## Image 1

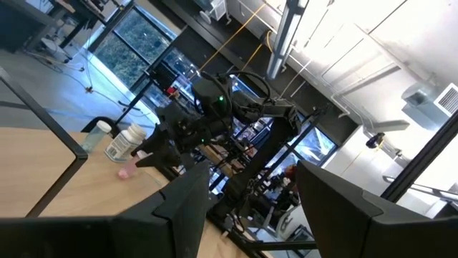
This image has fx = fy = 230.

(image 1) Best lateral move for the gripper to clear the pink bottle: right.
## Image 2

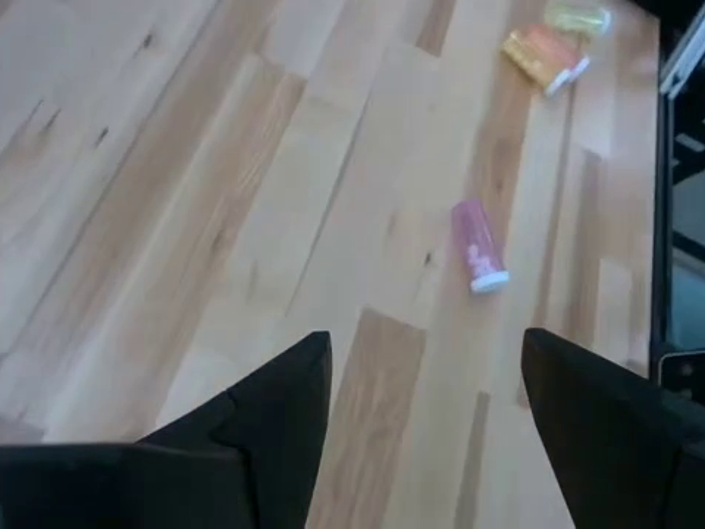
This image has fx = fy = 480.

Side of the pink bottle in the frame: right.
